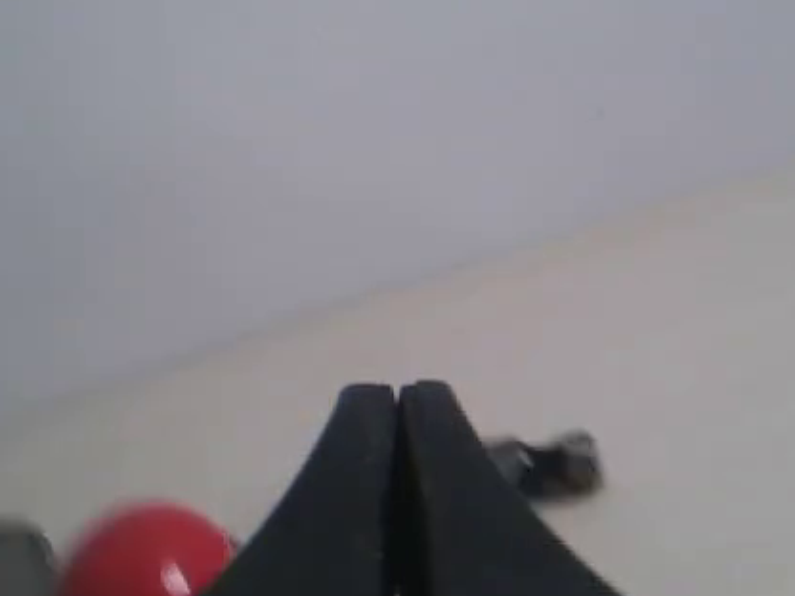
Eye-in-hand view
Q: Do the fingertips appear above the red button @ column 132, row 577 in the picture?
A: yes
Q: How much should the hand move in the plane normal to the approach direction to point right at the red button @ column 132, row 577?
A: left by 0.112 metres; down by 0.236 metres
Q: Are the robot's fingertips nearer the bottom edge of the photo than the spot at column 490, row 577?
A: no
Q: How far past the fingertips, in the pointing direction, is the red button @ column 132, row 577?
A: 0.236 metres
